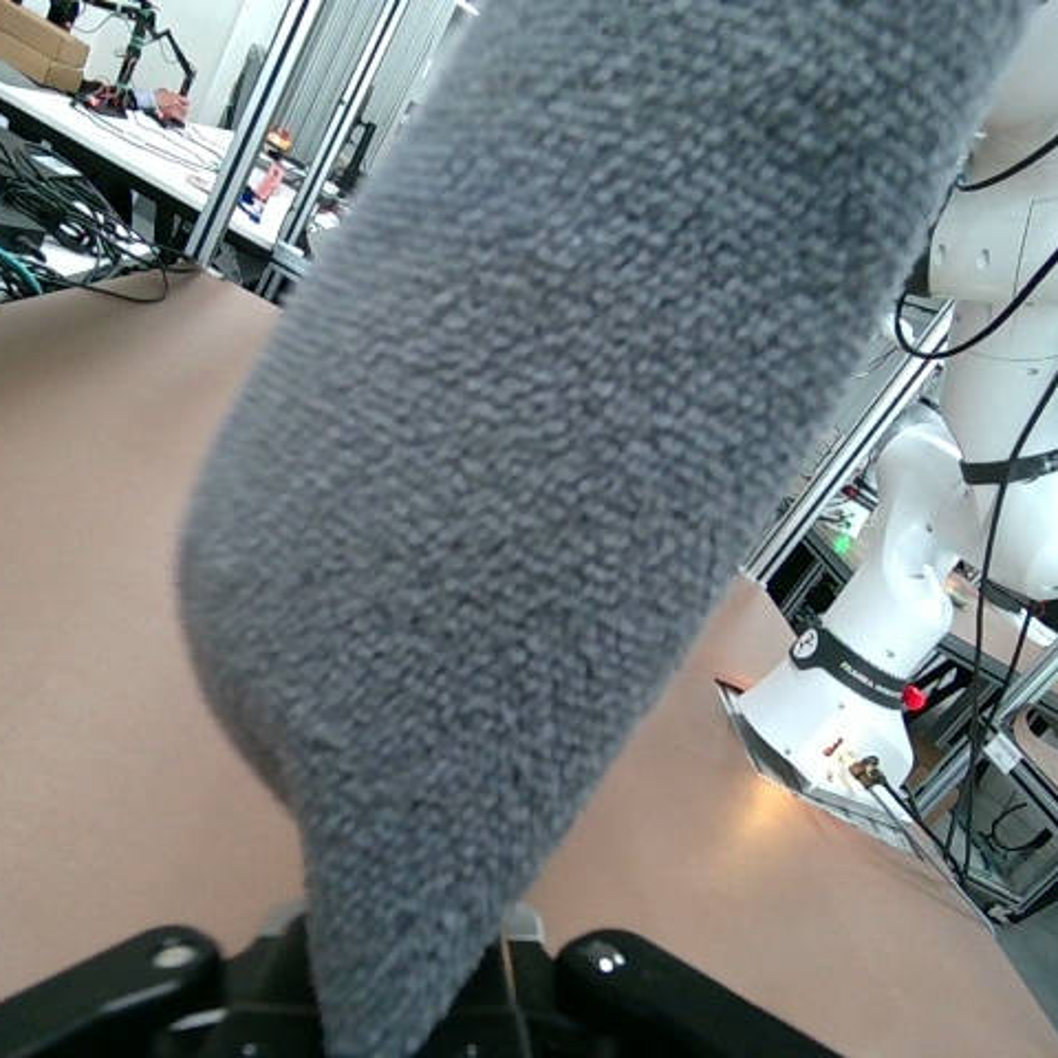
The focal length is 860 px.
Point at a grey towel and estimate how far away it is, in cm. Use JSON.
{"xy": [574, 508], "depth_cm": 8.3}
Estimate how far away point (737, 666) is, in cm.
115.3
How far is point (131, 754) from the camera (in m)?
0.481
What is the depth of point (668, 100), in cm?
7.9
